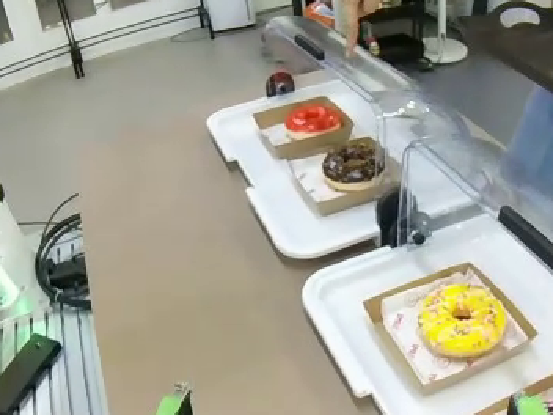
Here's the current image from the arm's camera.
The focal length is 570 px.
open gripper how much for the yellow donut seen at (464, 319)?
9.0 cm.
